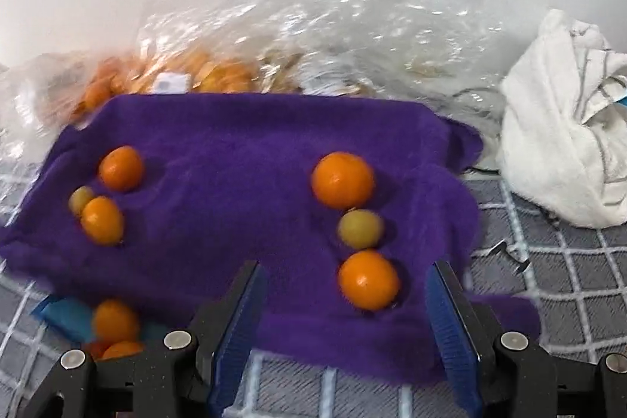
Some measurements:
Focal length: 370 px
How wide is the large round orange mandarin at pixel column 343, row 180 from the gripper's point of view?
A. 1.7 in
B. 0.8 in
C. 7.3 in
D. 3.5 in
A

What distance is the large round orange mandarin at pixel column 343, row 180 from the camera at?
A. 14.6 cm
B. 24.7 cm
B

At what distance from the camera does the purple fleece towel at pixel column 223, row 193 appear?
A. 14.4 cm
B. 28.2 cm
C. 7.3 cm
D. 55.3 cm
B

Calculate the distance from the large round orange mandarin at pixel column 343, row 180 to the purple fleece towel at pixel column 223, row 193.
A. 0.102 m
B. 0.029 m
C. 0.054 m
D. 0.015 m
A

